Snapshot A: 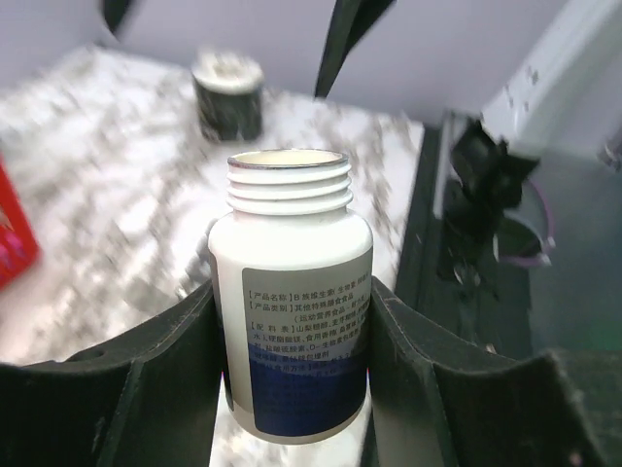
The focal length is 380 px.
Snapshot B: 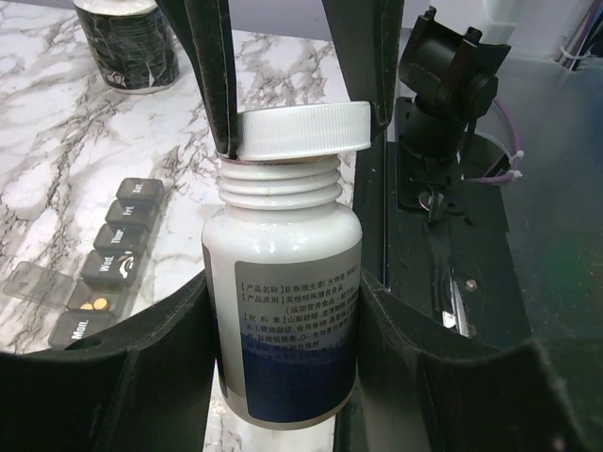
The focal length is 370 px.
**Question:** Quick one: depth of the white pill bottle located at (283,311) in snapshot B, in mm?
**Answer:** Approx. 100 mm.

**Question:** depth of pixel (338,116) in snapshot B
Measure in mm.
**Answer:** Approx. 88 mm.

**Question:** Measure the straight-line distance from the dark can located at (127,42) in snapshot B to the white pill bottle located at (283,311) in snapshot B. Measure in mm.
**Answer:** Approx. 453 mm.

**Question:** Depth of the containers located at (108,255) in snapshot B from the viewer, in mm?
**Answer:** Approx. 307 mm.

